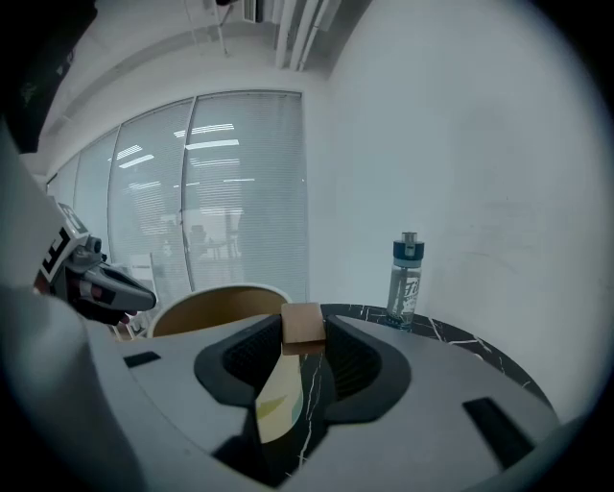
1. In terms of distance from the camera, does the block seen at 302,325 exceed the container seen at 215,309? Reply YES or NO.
NO.
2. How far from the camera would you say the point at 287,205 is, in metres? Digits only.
1.205
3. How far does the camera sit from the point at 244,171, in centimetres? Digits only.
109.2
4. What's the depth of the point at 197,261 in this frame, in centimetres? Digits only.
109.0
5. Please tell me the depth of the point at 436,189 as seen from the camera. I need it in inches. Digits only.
15.9
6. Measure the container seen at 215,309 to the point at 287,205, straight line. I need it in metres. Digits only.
1.089
